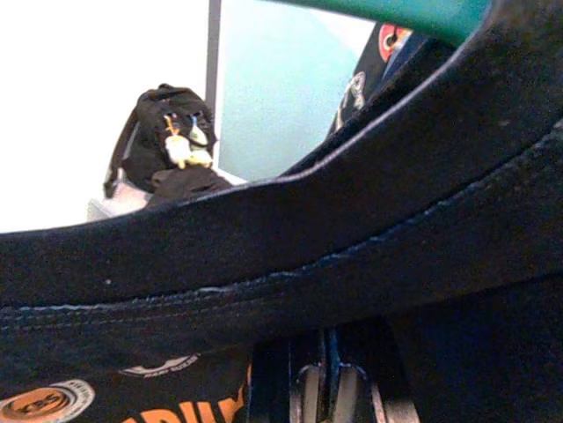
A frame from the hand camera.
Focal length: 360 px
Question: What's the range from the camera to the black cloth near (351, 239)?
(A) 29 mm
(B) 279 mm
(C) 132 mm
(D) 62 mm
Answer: (D)

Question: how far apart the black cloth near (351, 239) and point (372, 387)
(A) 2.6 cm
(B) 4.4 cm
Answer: (A)

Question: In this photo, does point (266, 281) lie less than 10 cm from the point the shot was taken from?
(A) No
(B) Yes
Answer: (B)

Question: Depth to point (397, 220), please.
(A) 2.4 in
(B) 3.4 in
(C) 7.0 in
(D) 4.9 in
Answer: (A)

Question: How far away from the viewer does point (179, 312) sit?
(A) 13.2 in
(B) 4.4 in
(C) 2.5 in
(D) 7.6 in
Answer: (C)

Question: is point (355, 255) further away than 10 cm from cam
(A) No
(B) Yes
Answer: (A)

